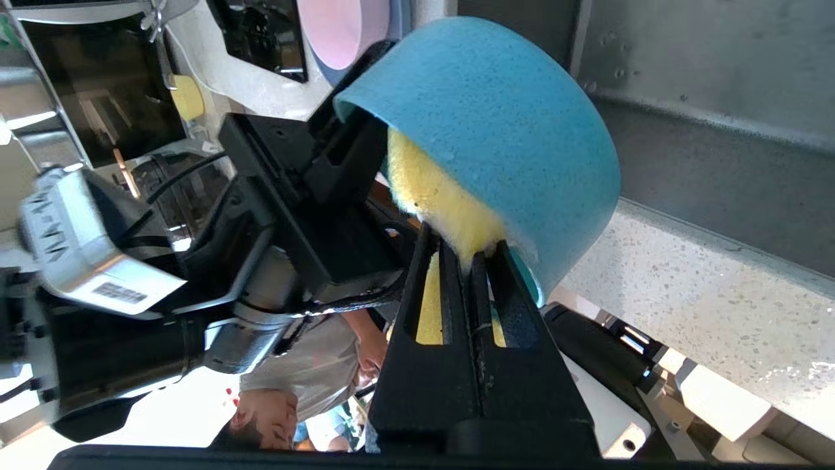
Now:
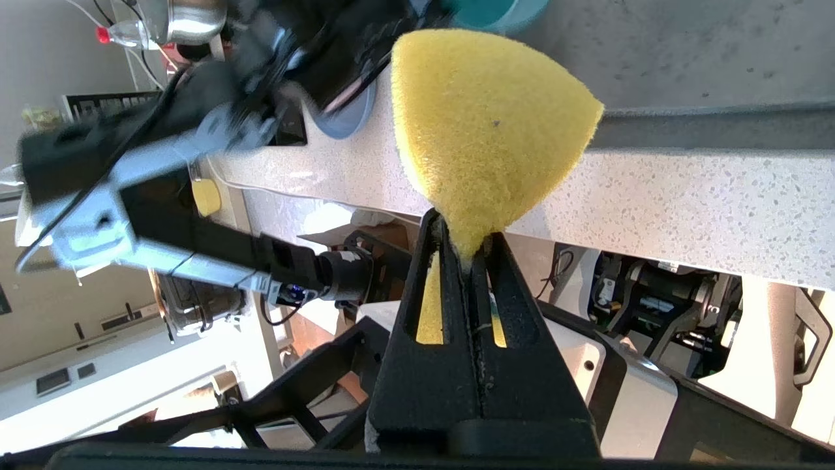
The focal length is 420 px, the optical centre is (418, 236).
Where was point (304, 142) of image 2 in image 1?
[304, 79]
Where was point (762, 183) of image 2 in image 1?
out of view
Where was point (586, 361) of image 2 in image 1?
[630, 438]
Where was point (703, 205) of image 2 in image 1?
out of view
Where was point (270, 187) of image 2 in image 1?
[261, 112]
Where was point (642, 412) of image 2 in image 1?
out of view
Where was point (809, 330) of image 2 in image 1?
out of view
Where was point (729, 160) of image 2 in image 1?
out of view
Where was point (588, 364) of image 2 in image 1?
[632, 441]
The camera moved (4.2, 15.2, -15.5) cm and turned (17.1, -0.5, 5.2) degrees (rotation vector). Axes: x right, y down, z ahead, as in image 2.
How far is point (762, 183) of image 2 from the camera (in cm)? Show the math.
Match in image 1: out of view, so can't triangulate
Depth by eye ≈ 33.5 cm
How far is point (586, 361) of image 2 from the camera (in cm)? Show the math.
Match in image 1: (630, 438)
Lens distortion: small
Corrected for the turn = (630, 438) rotated by (-17.1, 0.5, -5.2) degrees = (710, 599)
Shift in y = 599 − 361 = 238 px
Pixels from centre = 599 − 236 = 363 px
Depth = (focal length × move down − pixels from centre × move ahead) / shift = (420 × 15.2 − 363 × (-15.5)) / 238 = (6384 − (-5626.5)) / 238 = 12010.5 / 238 = 50.5 cm
